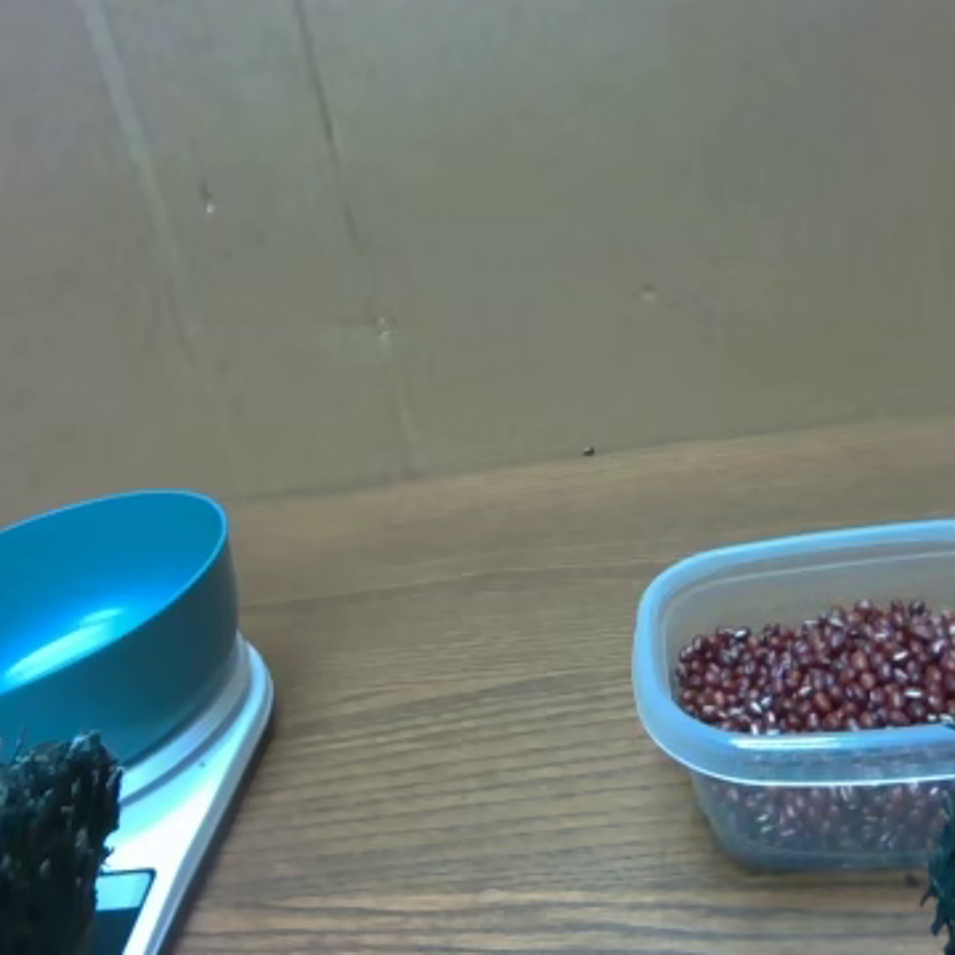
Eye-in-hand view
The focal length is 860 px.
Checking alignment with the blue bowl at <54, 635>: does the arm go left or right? Left, no doubt.
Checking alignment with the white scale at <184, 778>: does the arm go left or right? Left, no doubt.
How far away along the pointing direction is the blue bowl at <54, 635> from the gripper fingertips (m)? 0.286 m ahead.
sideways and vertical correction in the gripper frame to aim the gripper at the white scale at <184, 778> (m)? Move 0.149 m left and 0.193 m down.
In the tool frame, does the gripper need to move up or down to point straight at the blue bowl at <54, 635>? You'd move down.
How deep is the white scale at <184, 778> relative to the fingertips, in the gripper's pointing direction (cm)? Something like 19.9 cm.
